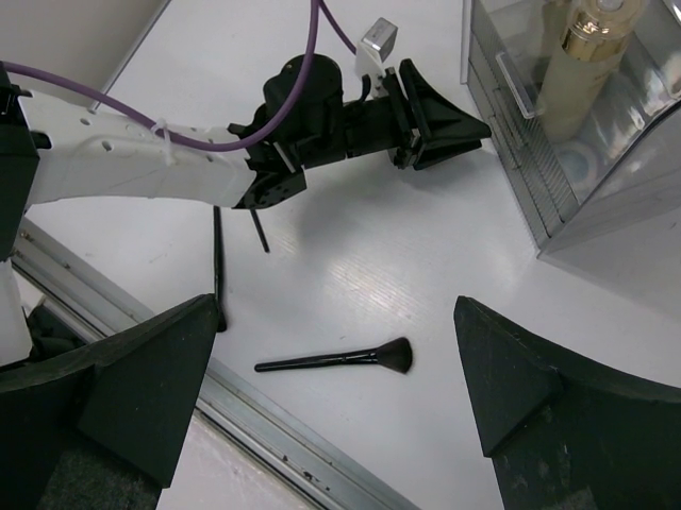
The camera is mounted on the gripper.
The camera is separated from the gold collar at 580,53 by 11.1 inches.
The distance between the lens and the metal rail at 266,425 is 19.7 inches.
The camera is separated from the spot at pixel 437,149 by 18.6 inches.
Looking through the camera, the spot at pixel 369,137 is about 17.2 inches away.
